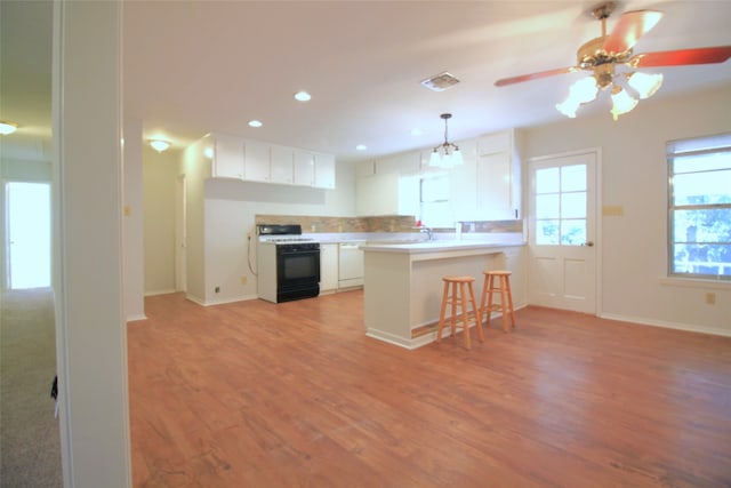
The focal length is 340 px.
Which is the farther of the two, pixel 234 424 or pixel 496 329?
pixel 496 329

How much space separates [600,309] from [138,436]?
4.84m

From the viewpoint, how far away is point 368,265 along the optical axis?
3.58 meters

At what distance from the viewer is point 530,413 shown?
2094 millimetres

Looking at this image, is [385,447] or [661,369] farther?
[661,369]

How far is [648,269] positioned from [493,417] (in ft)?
10.7

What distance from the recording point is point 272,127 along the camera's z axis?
460cm

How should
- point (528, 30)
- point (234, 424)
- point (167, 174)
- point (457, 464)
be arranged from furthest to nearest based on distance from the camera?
point (167, 174) > point (528, 30) > point (234, 424) > point (457, 464)

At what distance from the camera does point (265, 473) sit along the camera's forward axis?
1.59m

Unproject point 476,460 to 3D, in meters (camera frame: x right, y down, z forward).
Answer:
(0.54, 1.05, 1.68)

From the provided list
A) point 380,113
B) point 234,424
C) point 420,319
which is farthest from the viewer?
point 380,113

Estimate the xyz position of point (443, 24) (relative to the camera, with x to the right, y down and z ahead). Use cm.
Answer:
(52, -146, 229)

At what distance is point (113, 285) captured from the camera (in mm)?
1050

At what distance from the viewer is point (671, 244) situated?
12.8ft

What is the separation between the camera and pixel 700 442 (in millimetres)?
1802

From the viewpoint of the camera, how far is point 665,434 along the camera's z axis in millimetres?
1864

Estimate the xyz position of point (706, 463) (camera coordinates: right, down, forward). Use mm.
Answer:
(1632, 1049, 1649)

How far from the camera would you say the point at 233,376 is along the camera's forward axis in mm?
2635

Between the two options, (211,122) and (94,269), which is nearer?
(94,269)

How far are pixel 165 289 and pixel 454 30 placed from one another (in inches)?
237

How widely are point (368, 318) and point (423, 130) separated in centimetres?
274

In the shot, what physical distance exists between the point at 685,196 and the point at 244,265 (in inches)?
229

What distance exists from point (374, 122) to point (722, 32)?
3.11 meters
